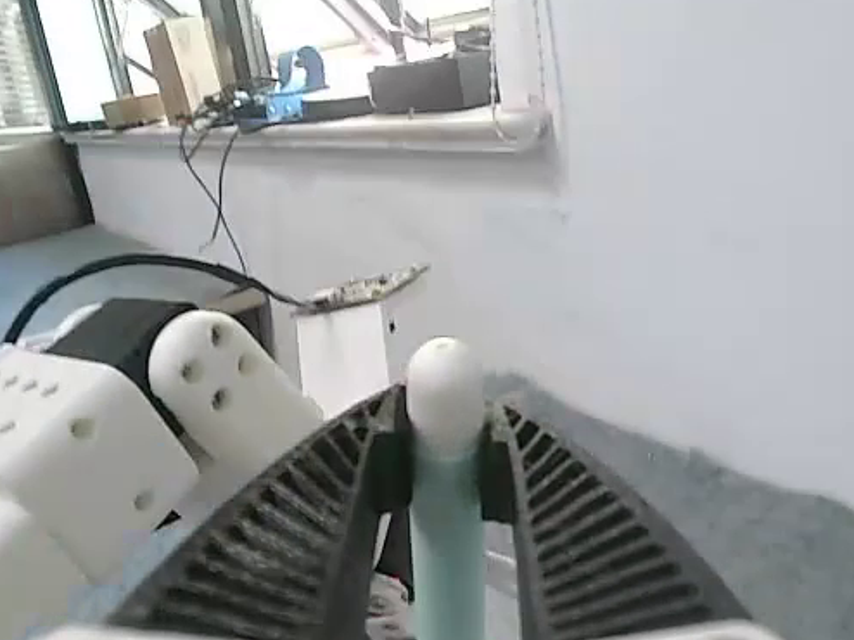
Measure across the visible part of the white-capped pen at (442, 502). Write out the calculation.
Physical span ≈ 1.1 cm
Endpoints: (412, 502), (479, 502)
Span in the image = 479 - 412 = 67 px
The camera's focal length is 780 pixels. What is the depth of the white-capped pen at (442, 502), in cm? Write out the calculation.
Depth = focal length × physical span / span in the image = 780 × 1.1 / 67 = 12.8 cm
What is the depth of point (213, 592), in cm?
8.1
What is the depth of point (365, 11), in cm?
111.6
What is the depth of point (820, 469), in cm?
54.2
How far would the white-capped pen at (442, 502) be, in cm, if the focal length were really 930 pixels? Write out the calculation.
Depth = focal length × physical span / span in the image = 930 × 1.1 / 67 = 15.3 cm
